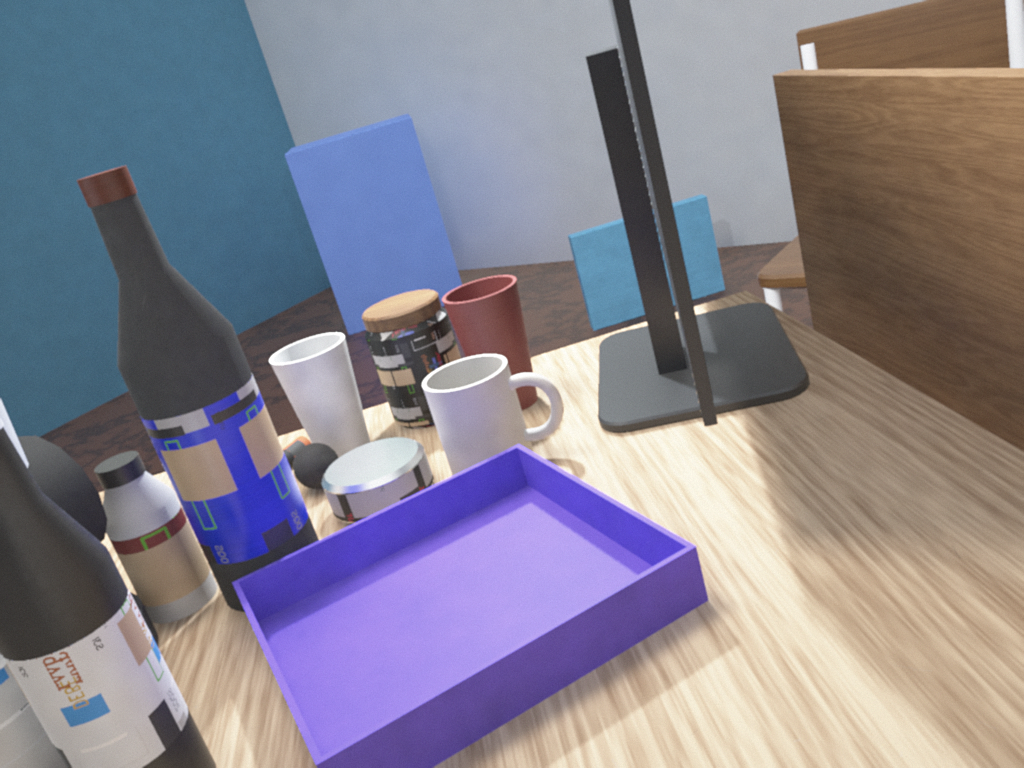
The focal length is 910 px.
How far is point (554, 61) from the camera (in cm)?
371.9
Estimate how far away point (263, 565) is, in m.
0.614
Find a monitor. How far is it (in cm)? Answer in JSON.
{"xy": [728, 334], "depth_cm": 83.2}
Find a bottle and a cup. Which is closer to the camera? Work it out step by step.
Bottle: pixel (197, 399), depth: about 57.2 cm
Cup: pixel (323, 391), depth: about 79.2 cm
Comparison: 57.2 < 79.2
Closer: bottle
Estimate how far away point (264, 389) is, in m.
3.561
